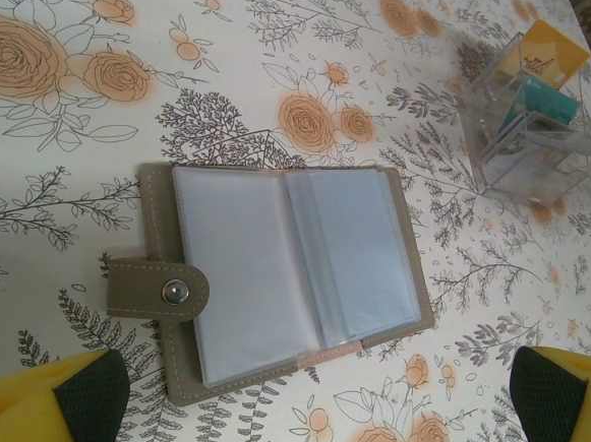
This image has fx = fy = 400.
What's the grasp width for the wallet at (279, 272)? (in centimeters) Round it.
10 centimeters
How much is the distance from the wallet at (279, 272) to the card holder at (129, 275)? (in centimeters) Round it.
7 centimeters
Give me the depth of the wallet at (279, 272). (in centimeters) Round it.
19 centimeters
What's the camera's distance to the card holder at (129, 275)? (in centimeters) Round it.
14 centimeters
